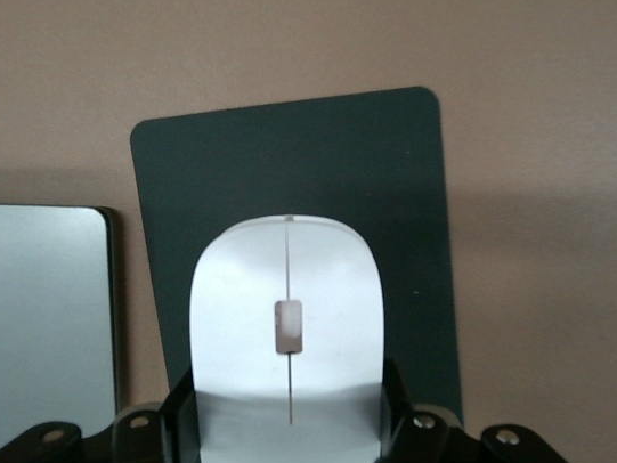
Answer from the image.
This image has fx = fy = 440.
<question>Identify the one closer to the camera: the mouse at <287, 338> or the point at <266, 141>.</question>
<answer>the mouse at <287, 338></answer>
<question>At what distance from the camera does the point at <237, 397> appear? [cm]</question>
<answer>around 12.6 cm</answer>
<question>How far is the point at <589, 439> from me, looking through this camera? [cm]</question>
<answer>around 24.3 cm</answer>
<question>If I'm looking through this camera, how far away is the point at <346, 317>? [cm]</question>
<answer>around 12.3 cm</answer>
<question>Give the depth of the point at <258, 81> relative to the camera. [cm]</question>
<answer>around 23.2 cm</answer>
<question>Compute the depth of the point at <11, 217> in camera coordinates. [cm]</question>
<answer>around 24.2 cm</answer>
